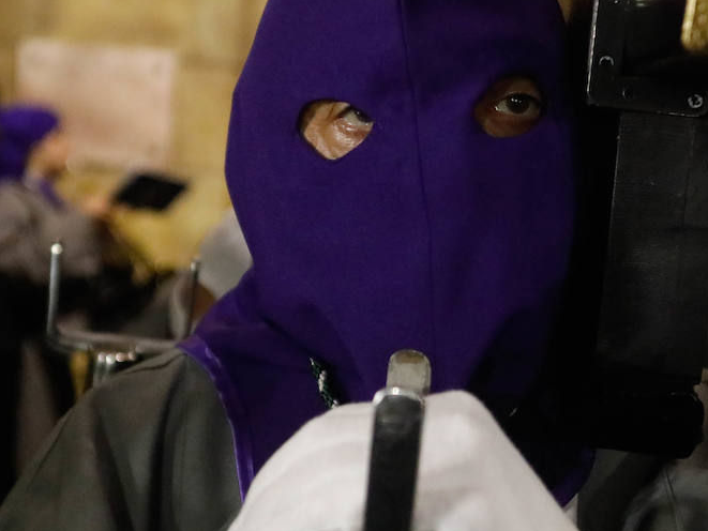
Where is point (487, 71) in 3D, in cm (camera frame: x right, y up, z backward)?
(13, 18, -120)

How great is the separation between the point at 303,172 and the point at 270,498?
37cm

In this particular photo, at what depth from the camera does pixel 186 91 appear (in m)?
7.98

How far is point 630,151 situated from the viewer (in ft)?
3.77

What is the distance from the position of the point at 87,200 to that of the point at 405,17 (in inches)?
234

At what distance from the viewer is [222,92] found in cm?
804

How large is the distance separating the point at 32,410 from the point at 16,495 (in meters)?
2.70

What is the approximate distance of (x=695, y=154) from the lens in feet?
3.79

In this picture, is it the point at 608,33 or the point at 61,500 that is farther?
the point at 61,500

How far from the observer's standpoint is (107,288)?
14.5 feet

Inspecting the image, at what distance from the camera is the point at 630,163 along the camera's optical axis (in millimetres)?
1153

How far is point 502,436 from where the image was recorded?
3.19ft

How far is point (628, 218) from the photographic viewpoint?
3.86ft

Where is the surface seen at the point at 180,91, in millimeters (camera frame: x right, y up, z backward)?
(-1048, 1061, -7967)

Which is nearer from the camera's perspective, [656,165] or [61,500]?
[656,165]

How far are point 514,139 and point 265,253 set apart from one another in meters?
0.27

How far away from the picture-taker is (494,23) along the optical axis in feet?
4.00

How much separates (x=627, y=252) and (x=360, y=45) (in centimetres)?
32

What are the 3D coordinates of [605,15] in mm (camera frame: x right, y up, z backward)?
(222, 221, -1119)

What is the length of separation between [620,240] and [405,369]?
16.0 inches
